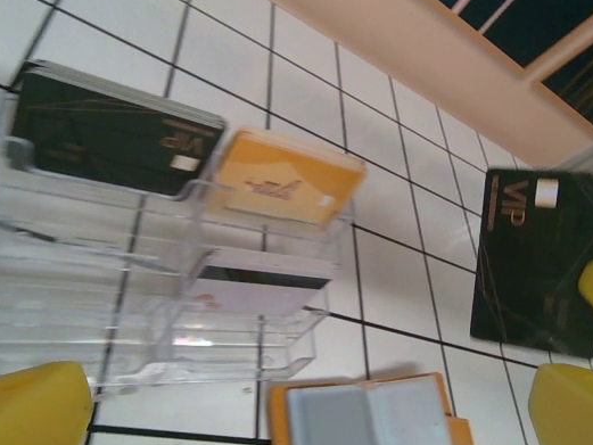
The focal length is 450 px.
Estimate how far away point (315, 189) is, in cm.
27.2
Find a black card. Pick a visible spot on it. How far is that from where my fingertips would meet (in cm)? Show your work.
Where the fingertips would meet: at (310, 385), depth ≈ 9.4 cm
Black card: at (540, 270), depth ≈ 20.1 cm
Ahead = object depth - fingertip depth = 20.1 - 9.4 = 10.7 cm
Right of the fingertips ≈ 10.5 cm
Down from the fingertips ≈ -1.2 cm
Distance = √(ahead² + right² + down²) = √(10.7² + 10.5² + (-1.2)²) = 15.0 cm
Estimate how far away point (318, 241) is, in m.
0.40
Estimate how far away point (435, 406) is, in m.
0.36
